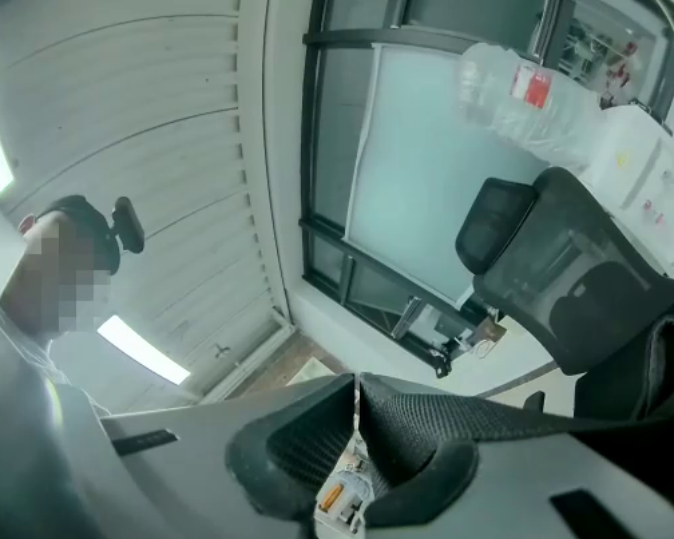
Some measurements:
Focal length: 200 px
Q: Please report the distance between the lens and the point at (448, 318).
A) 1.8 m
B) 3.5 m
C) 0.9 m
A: A
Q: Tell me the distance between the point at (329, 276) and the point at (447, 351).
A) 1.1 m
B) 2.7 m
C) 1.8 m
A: C
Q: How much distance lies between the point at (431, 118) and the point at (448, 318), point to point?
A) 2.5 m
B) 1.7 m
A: B
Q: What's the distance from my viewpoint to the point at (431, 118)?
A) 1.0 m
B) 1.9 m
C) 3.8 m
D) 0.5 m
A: A
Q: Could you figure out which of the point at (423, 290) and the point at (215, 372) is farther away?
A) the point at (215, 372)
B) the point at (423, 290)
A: A
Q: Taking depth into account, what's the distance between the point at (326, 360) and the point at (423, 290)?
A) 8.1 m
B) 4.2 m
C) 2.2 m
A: C
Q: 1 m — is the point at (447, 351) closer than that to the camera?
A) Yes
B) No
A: B
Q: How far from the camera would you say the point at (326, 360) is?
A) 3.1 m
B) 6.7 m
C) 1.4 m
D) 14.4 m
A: A
